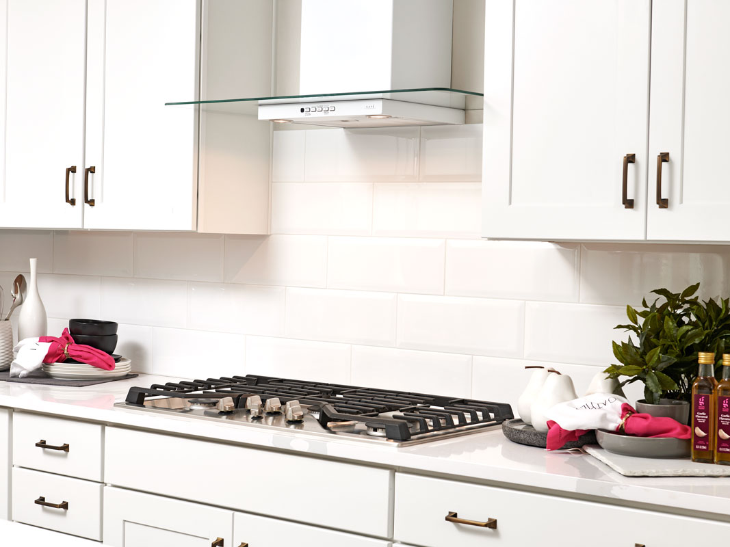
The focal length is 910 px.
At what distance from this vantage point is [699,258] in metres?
2.34

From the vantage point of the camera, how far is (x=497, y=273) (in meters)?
2.66

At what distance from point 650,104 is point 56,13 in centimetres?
206

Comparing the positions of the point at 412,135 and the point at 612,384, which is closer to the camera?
the point at 612,384

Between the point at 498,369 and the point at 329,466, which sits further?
the point at 498,369

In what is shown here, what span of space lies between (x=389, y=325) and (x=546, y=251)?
22.0 inches

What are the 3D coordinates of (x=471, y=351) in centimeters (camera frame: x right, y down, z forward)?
(32, 23, 270)

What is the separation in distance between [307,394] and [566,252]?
0.85 meters

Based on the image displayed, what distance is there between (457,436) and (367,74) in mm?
1019

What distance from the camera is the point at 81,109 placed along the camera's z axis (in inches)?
119

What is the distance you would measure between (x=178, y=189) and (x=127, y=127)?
297 mm

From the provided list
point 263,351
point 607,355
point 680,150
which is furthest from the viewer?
point 263,351

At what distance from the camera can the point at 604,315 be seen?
249 centimetres

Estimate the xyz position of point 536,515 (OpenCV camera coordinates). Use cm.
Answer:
(36, 51, 191)

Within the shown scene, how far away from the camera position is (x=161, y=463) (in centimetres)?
242

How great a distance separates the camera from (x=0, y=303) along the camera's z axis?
10.9 feet

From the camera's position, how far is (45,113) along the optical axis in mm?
3126

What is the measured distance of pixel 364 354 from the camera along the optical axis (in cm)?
290

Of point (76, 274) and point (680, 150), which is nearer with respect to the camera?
point (680, 150)

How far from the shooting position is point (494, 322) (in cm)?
266

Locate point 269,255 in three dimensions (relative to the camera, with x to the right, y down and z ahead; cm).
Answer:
(-32, -6, 309)

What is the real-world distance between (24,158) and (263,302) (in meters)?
1.00

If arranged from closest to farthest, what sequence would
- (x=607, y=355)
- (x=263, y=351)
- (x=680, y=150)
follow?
(x=680, y=150) → (x=607, y=355) → (x=263, y=351)
